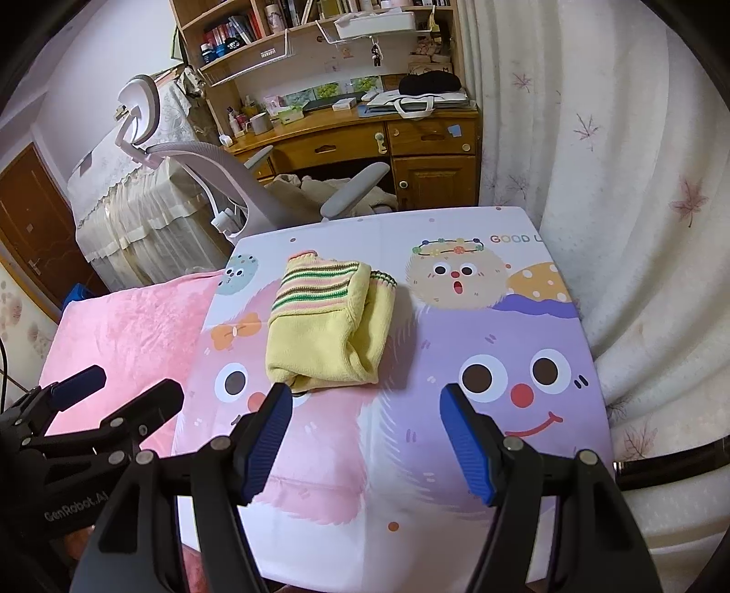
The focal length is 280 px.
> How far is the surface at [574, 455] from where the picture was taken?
about 24.6 cm
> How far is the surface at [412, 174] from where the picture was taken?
about 102.1 cm
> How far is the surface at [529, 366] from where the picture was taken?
about 33.1 cm
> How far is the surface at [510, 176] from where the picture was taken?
about 75.5 cm
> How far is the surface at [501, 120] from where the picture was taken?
about 62.5 cm
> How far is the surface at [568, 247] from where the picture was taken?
about 43.4 cm
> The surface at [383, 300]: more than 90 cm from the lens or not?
no
